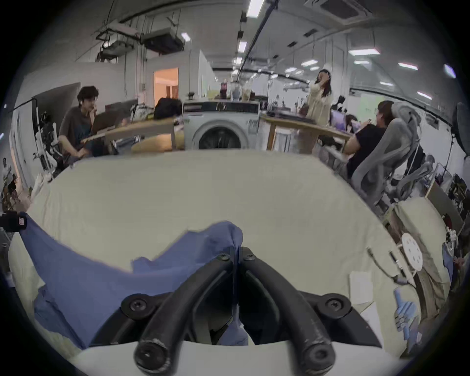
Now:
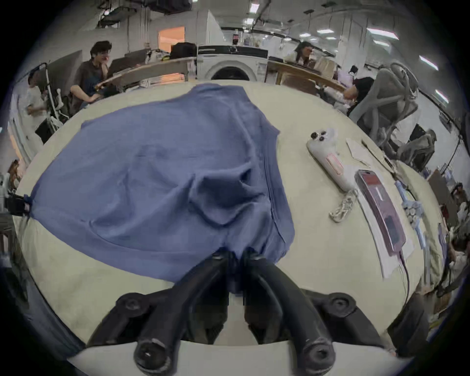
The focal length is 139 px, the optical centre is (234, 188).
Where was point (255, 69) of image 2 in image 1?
[245, 128]
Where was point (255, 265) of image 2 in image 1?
on the gripper
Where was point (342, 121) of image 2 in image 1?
[347, 211]
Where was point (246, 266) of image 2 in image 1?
on the gripper
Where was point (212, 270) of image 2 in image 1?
on the gripper
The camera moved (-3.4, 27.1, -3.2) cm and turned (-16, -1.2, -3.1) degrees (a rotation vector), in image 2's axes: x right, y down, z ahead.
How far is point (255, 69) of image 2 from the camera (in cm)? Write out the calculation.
Match in image 1: (245, 128)
Lens distortion: too large to triangulate
Depth ≈ 87.7 cm
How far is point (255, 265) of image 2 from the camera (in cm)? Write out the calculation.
Match in image 1: it moves with the camera, so can't triangulate
Depth ≈ 7.9 cm
